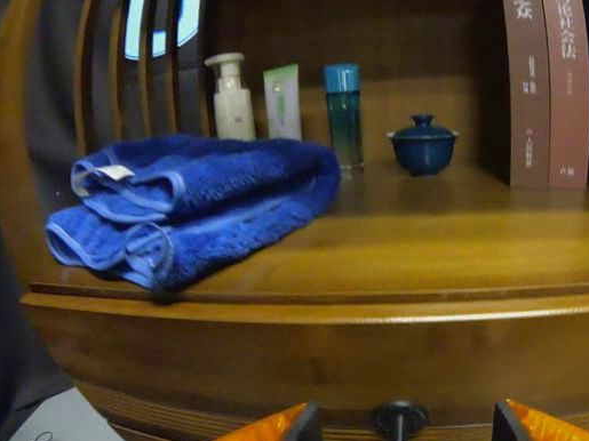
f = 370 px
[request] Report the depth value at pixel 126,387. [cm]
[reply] approximately 20.2 cm
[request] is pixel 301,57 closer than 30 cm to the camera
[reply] no
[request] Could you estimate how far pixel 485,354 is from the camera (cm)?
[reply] approximately 12.5 cm
